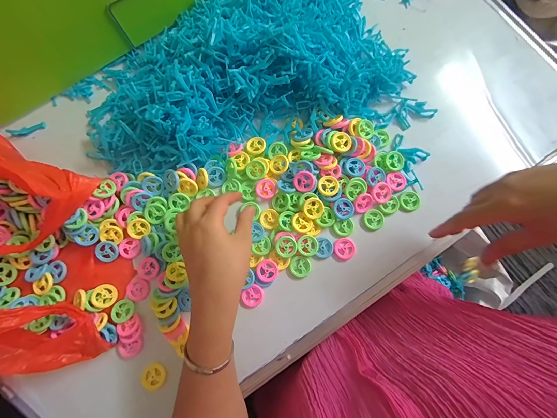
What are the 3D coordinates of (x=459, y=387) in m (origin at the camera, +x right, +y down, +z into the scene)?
(0.164, 0.162, 0.243)

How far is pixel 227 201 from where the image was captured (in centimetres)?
32.7

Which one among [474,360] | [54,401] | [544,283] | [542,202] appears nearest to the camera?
[542,202]

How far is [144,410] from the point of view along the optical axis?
1.214 ft

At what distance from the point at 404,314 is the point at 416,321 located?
0.73 inches

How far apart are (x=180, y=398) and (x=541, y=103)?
0.661 meters

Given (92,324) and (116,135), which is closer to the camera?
(92,324)

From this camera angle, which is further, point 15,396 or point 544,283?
point 544,283

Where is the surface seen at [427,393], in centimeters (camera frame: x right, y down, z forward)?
(14.0, 17.3, 25.1)

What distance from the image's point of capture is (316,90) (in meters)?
0.395

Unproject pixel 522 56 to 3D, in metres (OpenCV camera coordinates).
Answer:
(0.407, -0.254, 0.447)

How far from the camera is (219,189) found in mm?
397

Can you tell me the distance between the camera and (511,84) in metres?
0.447

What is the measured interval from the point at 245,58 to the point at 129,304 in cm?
37.7

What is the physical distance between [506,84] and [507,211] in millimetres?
330

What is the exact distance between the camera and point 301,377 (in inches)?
12.81

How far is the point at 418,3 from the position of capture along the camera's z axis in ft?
1.558

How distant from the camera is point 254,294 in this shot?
363 mm

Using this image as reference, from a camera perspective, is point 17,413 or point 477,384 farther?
point 17,413

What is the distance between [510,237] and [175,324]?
1.317ft

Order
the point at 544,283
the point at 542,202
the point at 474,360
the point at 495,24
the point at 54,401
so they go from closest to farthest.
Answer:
the point at 542,202
the point at 474,360
the point at 54,401
the point at 495,24
the point at 544,283

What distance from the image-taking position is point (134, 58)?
439mm

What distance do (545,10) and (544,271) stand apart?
846mm
